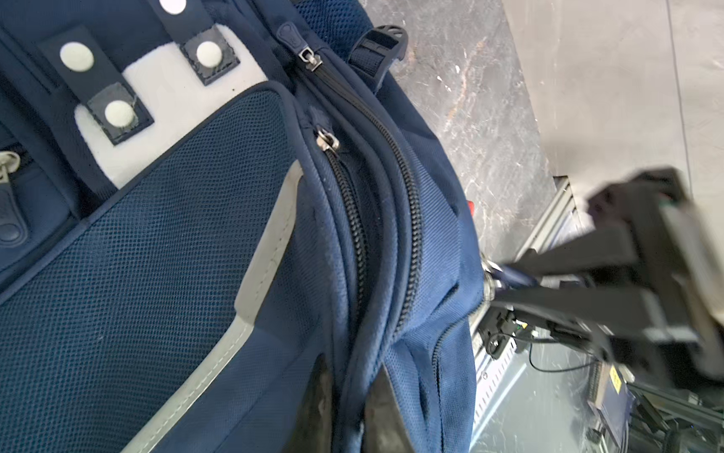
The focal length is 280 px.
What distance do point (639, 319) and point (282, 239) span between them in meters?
0.16

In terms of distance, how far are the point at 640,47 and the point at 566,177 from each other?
0.25m

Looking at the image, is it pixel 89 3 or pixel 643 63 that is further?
pixel 643 63

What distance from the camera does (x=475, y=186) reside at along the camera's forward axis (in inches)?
17.73

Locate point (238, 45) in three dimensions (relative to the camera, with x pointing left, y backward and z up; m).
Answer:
(0.065, -0.140, 0.088)

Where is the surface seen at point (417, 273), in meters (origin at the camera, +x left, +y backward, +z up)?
(-0.018, -0.096, -0.014)

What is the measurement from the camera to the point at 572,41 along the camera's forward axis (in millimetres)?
519

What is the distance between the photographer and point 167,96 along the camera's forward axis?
5.05 inches

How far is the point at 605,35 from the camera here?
19.28 inches

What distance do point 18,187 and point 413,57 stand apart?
15.03 inches

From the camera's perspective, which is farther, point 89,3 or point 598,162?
point 598,162

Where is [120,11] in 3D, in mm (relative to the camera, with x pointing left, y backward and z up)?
(119, -128, 99)

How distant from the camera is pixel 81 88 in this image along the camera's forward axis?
4.71 inches

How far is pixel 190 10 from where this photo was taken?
13.2cm

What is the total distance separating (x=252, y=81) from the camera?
0.14m

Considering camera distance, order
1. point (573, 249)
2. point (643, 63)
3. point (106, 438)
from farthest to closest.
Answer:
1. point (643, 63)
2. point (573, 249)
3. point (106, 438)

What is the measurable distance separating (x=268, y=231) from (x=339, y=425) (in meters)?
0.08

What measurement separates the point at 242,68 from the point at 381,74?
73 millimetres

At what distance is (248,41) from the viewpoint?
14.2cm

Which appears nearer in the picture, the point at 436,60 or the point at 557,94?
the point at 436,60

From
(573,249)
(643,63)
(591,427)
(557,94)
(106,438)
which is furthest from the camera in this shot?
(591,427)

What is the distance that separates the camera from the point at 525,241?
0.54 m

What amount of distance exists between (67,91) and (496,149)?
51.5 centimetres
